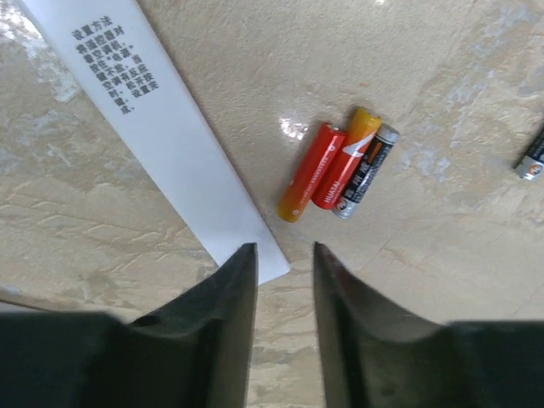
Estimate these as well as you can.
Along its longest axis, how long is the red battery located at x=327, y=144? (Unit: mm) Return JSON.
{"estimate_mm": 43}
Depth check: which is nearer the camera, the red battery located at x=327, y=144 or the thin white back strip? Return JSON.
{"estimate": "thin white back strip"}
